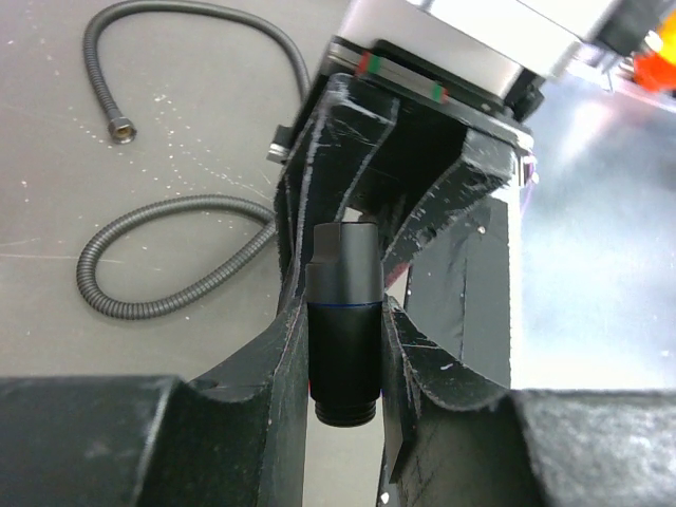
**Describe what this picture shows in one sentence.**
A gripper's two dark fingers hold a black cylindrical part in front of another worn black, claw-like device, with a ribbed grey hose curving across a scuffed grey surface on the left.

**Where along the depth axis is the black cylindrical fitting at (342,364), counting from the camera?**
Estimated at 4.9 inches.

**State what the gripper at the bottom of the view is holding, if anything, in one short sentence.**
It is holding a black cylindrical part between its two fingers.

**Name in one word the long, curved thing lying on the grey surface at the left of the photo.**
Hose

